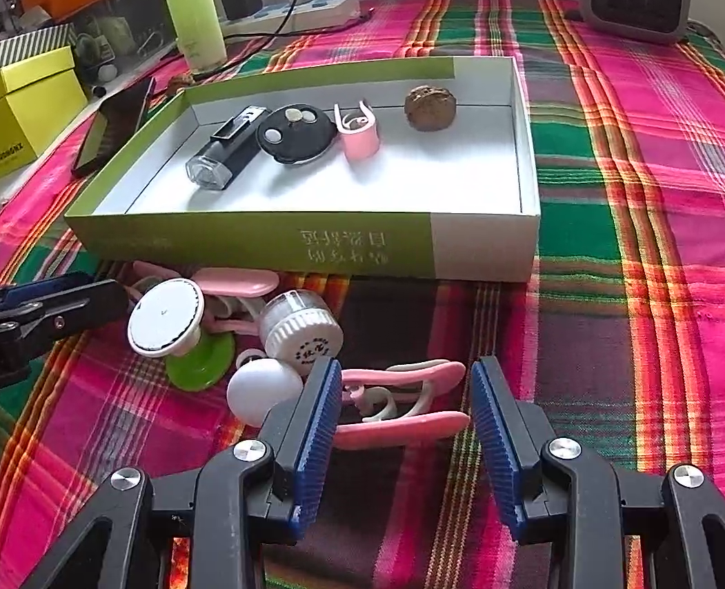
Input: Camera distance of the white ribbed-lid jar at (x=302, y=333)? I need it in inches.
Output: 5.4
Input: Is the green disc at (x=202, y=356) more distant from the camera than 3 inches?
Output: yes
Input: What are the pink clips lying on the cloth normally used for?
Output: Holding things together or hanging laundry.
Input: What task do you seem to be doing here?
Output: I seem to be sorting small objects between the cloth and the shallow box.
Input: The point at (x=414, y=427) is how far from the camera? I need it in inches.
Output: 4.5
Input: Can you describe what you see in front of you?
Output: A green and white shallow box sits on a brightly coloured plaid cloth, holding a few small items including a round brown object and a pink one. In front of it is a cluster of objects, including pink clips, a white ribbed container and a green disc. My open gripper is in the foreground, and another dark mechanical arm reaches in from the left.
Input: What is the depth value of the white ball at (x=265, y=392)? I need it in inches.
Output: 5.1
